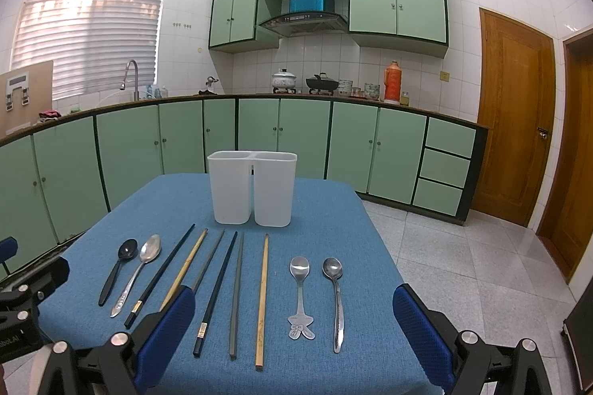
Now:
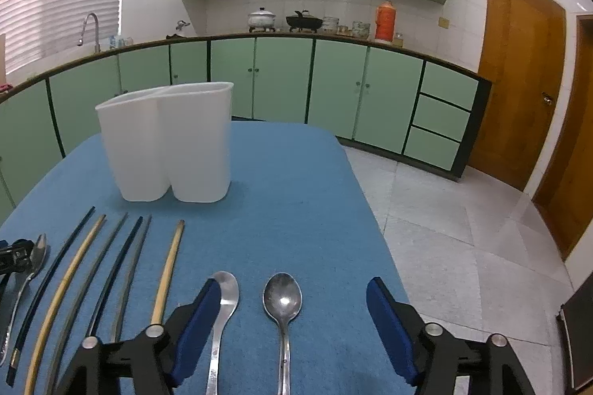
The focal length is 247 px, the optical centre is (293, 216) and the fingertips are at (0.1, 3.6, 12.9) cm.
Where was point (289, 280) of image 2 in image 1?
[336, 261]
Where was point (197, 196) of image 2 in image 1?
[272, 222]
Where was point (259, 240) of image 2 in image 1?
[316, 245]
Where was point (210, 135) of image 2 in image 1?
[286, 185]
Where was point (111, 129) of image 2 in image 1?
[218, 174]
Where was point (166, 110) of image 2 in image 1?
[262, 168]
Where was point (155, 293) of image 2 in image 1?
[260, 268]
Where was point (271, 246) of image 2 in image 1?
[323, 248]
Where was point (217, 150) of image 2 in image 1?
[289, 194]
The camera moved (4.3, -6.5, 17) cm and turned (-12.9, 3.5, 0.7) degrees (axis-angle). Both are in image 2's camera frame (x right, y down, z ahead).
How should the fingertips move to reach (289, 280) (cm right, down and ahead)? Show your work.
In image 1: (336, 261)
Lens distortion: small
With the camera's turn undone = (336, 261) rotated by (12.9, -3.5, -0.7) degrees = (320, 204)
Parallax in y = 204 - 280 = -76 px
Pixels from centre = 204 - 216 = -12 px
Depth = (focal length · move down - pixels from centre · move ahead) / parallax = (247 · (-6.5) - (-12) · 17) / (-76) = (-1605.5 - (-204)) / (-76) = -1401.5 / (-76) = 18.4 cm
Right of the camera = (x - centre x) · depth / focal length = (289 - 293) · 18.4 / 247 = -0.3 cm
Down from the camera = (y - centre y) · depth / focal length = (280 - 216) · 18.4 / 247 = 4.8 cm
Offset = (right, down, depth) - fingertips = (-0.3, 4.8, 18.4) - (0.1, 3.6, 12.9) = (-0.4, 1.2, 5.5) cm
Between the fingers? no
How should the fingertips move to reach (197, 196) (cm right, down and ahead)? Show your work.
In image 1: (272, 222)
Lens distortion: too large to triangulate
Estimated depth ≈ 25.5 cm
Right of the camera ≈ -10.5 cm
Down from the camera ≈ -2.2 cm
Offset = (right, down, depth) - fingertips = (-10.5, -2.2, 25.5) - (0.1, 3.6, 12.9) = (-10.6, -5.8, 12.6) cm
Between the fingers? no
